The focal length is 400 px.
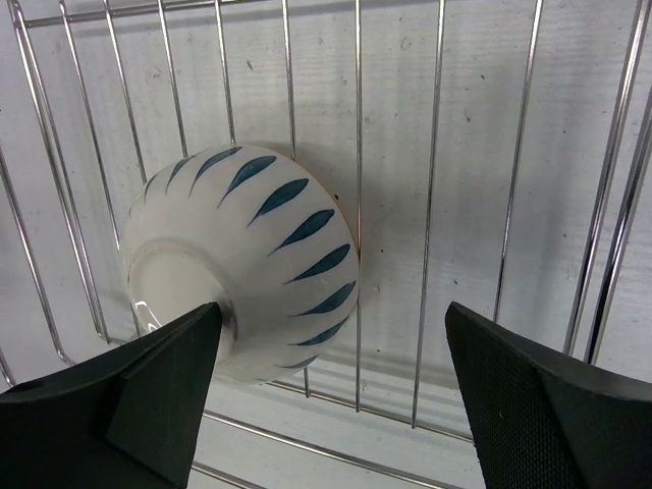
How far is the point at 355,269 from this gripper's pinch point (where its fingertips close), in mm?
31

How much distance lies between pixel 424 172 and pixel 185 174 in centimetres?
10.2

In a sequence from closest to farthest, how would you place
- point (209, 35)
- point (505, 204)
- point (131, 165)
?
point (505, 204), point (209, 35), point (131, 165)

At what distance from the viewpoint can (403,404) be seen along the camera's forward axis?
9.09 inches

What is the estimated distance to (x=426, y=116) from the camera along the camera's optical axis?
17.3cm

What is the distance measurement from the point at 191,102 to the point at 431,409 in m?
0.215

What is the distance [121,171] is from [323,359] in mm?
172

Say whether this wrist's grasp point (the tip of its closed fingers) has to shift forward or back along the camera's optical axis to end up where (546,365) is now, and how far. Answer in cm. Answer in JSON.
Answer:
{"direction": "back", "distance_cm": 6.6}

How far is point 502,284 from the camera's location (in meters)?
0.185

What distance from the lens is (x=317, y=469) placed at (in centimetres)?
27.9

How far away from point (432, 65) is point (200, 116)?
124mm

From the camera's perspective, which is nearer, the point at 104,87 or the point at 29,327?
the point at 104,87

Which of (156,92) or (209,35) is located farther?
(156,92)

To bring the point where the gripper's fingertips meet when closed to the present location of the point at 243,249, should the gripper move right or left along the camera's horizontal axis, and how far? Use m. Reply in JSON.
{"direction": "left", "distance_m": 0.031}

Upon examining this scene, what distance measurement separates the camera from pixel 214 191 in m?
0.147

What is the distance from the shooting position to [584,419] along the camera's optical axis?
6.5 cm

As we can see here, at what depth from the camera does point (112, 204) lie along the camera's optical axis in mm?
265

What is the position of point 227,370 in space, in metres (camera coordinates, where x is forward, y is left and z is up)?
(0.162, 0.043, -0.048)

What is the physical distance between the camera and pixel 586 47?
0.144m

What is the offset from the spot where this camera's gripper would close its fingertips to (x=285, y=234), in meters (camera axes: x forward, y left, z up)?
(-0.002, 0.016, 0.024)

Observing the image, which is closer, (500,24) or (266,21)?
(500,24)

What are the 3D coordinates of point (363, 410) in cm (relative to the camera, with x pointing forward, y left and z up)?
(24.4, -1.8, -9.7)

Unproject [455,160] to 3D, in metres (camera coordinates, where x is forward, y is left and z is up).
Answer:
(0.174, -0.053, 0.039)

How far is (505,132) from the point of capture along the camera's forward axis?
163 millimetres

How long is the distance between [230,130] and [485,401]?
0.571 feet

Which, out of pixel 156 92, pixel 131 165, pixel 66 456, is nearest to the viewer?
pixel 66 456
